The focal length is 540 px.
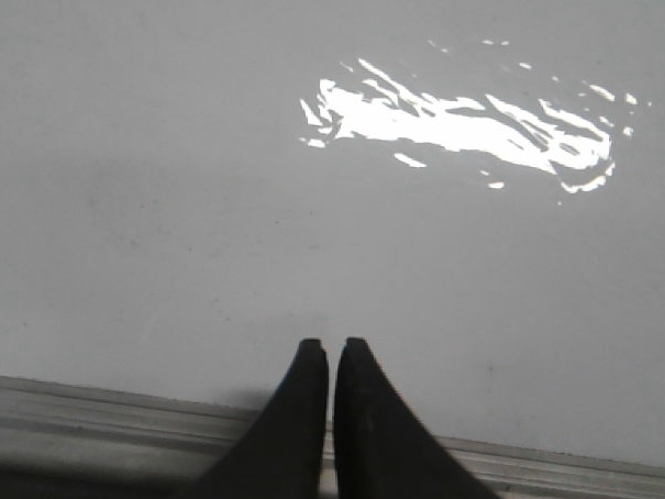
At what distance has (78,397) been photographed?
0.137m

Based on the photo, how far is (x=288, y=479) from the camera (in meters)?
0.068

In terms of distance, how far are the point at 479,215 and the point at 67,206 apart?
0.384 ft

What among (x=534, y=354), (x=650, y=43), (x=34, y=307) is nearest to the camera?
(x=34, y=307)

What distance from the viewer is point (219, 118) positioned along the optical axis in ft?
0.509

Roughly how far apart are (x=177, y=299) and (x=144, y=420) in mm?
31

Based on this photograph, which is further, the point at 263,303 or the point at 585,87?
the point at 585,87

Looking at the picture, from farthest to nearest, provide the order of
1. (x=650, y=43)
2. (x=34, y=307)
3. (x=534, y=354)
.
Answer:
(x=650, y=43)
(x=534, y=354)
(x=34, y=307)

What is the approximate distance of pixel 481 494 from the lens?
65mm

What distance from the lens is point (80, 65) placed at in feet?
0.494

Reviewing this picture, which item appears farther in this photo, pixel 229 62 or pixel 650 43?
pixel 650 43

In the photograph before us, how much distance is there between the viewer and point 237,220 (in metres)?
0.152

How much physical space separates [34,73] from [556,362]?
0.169 meters

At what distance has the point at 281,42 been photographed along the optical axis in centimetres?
16.1

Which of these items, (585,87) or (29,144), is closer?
(29,144)

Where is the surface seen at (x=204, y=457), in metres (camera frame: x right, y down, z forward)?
(-0.031, 0.050, 0.135)

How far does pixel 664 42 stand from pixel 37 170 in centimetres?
20.3

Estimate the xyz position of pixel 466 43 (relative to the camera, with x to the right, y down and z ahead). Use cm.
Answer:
(4.3, -6.6, 17.1)

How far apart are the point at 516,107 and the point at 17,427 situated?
0.163m

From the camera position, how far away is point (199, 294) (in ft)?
0.487

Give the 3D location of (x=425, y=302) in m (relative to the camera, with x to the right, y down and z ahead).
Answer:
(0.027, 0.015, 0.158)

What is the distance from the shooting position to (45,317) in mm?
141

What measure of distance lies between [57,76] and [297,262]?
0.083m
